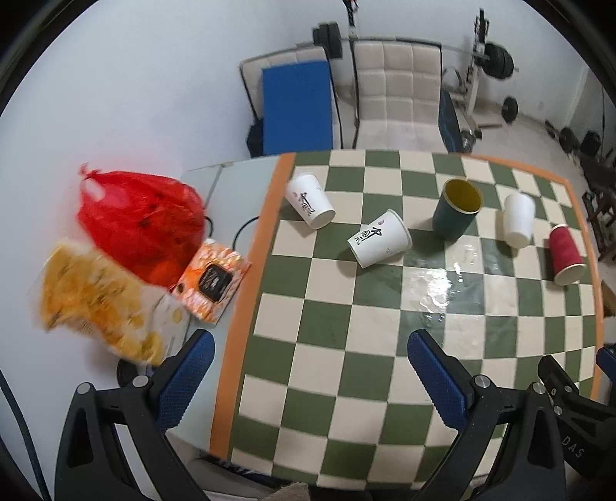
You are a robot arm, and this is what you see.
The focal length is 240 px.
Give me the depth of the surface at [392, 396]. Along the camera's viewing axis, the surface at [392, 396] is 0.307 m out.
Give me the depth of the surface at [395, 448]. Along the camera's viewing axis, the surface at [395, 448] is 0.268 m out.
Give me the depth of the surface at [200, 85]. Along the camera's viewing axis, the surface at [200, 85] is 0.591 m out.
